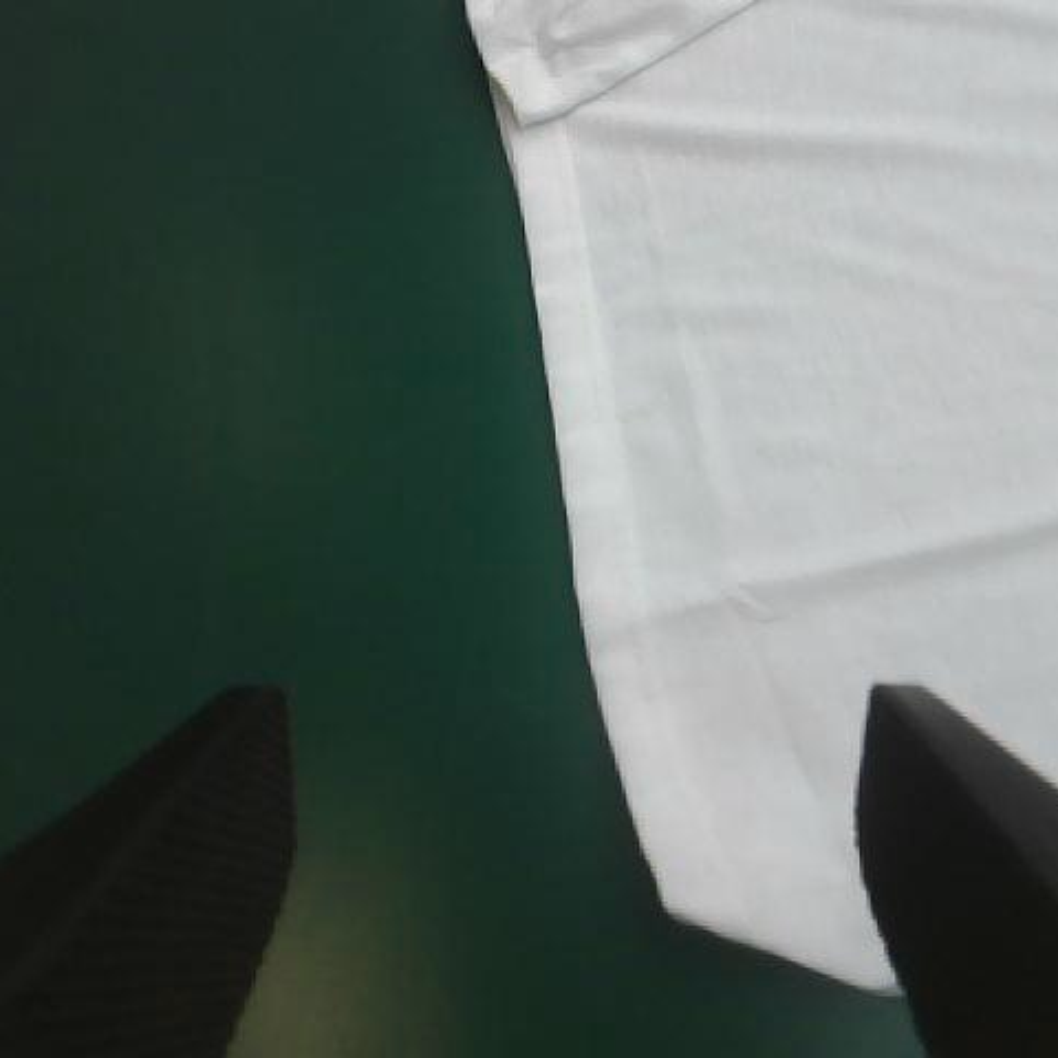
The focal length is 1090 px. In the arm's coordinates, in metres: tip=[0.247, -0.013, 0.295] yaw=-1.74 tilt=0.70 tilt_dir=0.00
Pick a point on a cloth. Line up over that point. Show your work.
Cloth: pixel (911, 281)
Going straight down, the gripper lands at: (684, 814)
Error right in the picture: about 0.086 m
Error up in the picture: about 0.170 m
Picture right, in the arm's axes = (cos(yaw), sin(yaw)) = (cos(-1.74), sin(-1.74)) = (-0.168, -0.986)
Picture up, in the arm's axes = (-sin(yaw), cos(yaw)) = (0.986, -0.168)
Move = error right * picture right + error up * picture up = 0.086 * (-0.168, -0.986) + 0.170 * (0.986, -0.168) = (0.153, -0.113) m
Goal = tip + move = (0.247, -0.013) + (0.153, -0.113) = (0.400, -0.126) m
Distance to move = sqrt(0.153^2 + (-0.113)^2) = 0.190 m
Lined up before moving (within 0.02 m)? 0.190 >= 0.02, so no
